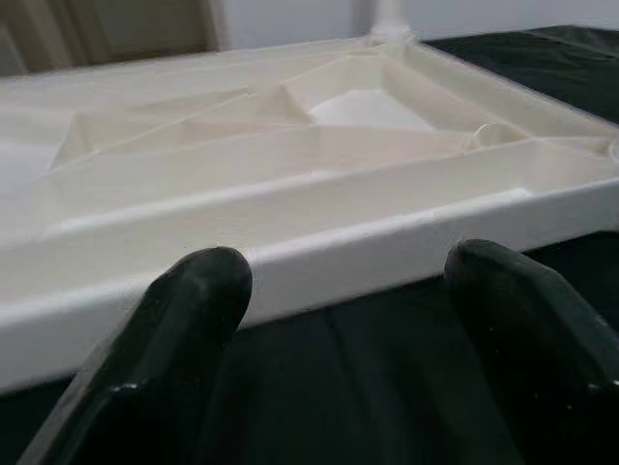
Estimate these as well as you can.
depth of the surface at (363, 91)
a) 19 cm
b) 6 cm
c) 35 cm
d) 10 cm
c)
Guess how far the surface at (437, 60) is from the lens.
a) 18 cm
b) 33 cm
b)
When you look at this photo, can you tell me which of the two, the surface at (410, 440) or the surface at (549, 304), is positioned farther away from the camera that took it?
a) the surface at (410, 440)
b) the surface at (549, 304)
a)
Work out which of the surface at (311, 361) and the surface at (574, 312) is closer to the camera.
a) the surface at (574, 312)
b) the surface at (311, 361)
a)
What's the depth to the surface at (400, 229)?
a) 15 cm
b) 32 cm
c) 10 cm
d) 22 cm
a)
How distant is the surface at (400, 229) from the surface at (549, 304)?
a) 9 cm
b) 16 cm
a)
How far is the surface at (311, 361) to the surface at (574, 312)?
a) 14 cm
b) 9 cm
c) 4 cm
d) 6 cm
b)
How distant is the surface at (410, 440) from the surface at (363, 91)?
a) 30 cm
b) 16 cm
a)
